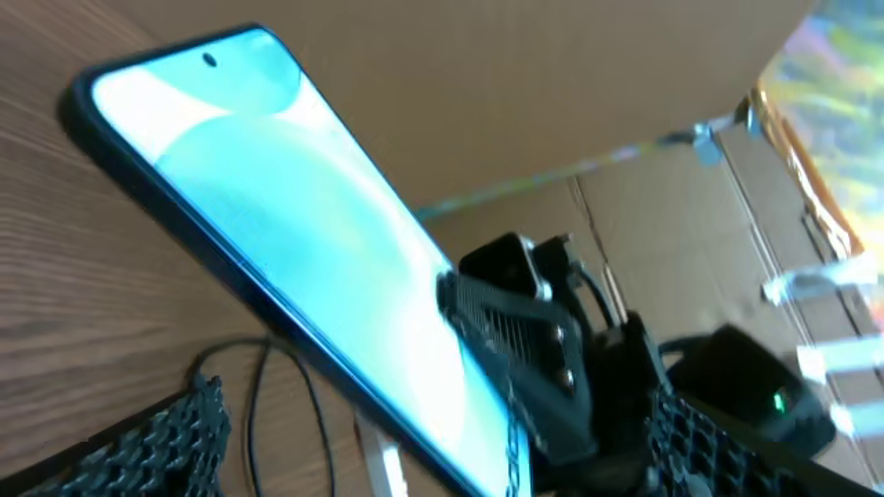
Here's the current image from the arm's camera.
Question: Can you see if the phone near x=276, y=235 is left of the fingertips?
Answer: yes

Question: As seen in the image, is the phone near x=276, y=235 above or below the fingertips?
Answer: above

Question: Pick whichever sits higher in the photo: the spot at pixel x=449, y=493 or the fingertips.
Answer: the fingertips

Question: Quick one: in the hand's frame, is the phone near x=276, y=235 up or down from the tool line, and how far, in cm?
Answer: up 3

